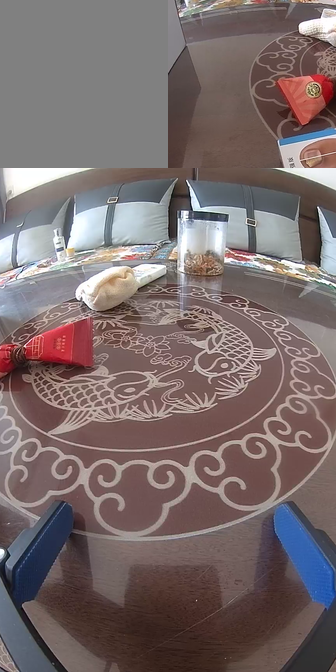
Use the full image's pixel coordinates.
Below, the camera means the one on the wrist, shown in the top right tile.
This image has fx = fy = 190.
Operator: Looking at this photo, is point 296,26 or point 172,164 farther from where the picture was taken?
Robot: point 296,26
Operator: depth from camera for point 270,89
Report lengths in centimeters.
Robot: 18.5
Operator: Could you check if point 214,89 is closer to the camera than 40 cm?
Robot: yes
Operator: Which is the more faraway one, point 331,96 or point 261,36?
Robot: point 261,36
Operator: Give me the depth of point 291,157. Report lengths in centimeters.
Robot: 9.8
